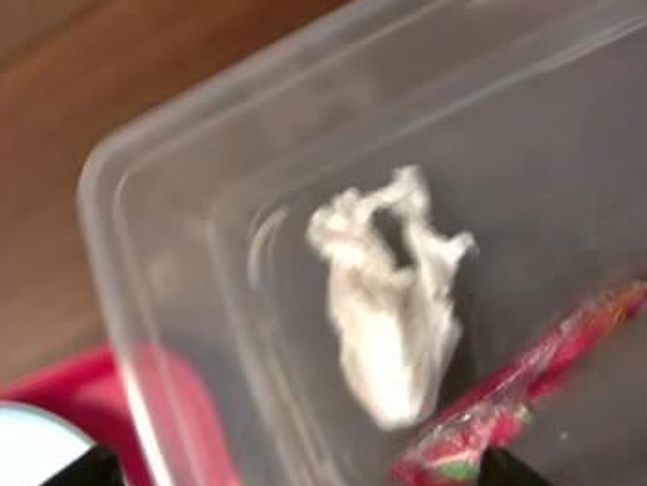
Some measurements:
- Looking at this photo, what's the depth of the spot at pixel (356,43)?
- 7.6 inches or so.
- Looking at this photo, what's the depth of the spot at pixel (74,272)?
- 12.6 inches or so.
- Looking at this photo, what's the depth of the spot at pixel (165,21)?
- 13.1 inches or so.
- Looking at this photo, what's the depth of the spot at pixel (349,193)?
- 10.6 inches or so.
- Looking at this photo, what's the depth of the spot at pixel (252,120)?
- 8.3 inches or so.
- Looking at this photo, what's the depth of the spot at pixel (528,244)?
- 10.4 inches or so.
